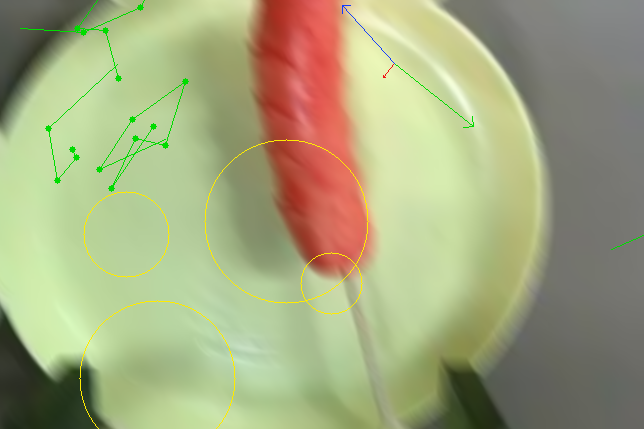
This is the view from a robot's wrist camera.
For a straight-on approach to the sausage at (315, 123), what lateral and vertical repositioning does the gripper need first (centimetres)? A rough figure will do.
right: 1 cm; up: 7 cm
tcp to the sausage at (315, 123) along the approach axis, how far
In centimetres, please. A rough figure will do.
3 cm
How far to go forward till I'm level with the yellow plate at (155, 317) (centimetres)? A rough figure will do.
6 cm
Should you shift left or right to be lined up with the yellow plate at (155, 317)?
left
